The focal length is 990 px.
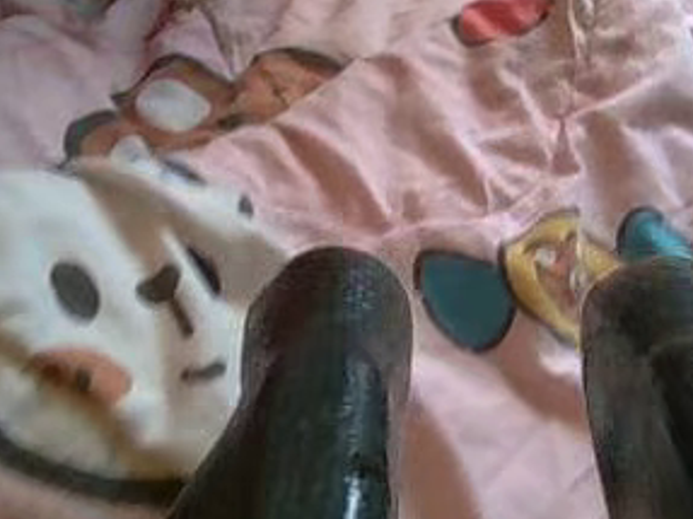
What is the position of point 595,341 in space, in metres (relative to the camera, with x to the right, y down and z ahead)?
(0.026, 0.008, 0.098)

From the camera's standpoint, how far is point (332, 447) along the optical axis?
7.0cm

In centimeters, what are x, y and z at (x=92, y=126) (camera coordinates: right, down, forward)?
(-12.9, -6.9, 51.0)

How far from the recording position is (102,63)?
58.4cm

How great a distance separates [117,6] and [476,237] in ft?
1.226

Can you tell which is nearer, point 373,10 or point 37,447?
point 37,447

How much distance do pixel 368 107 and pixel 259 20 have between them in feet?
0.448

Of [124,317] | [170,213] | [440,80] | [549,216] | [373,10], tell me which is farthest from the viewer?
[373,10]

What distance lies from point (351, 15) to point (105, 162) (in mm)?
255

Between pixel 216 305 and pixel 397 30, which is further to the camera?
pixel 397 30

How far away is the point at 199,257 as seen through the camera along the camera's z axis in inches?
14.73

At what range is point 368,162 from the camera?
0.487 m

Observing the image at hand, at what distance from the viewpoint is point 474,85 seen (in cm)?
53.5

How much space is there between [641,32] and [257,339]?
50.0cm

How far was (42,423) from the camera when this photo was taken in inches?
12.38

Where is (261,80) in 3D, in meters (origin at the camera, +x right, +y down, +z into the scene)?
(-0.048, -0.103, 0.565)

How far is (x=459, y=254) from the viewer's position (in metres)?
0.442

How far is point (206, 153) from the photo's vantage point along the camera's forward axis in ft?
1.597

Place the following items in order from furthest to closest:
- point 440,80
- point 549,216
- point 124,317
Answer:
point 440,80, point 549,216, point 124,317

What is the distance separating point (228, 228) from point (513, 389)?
0.139 m

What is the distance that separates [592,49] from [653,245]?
13.6 cm

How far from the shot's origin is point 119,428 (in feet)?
1.050

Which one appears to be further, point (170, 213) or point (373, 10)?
point (373, 10)
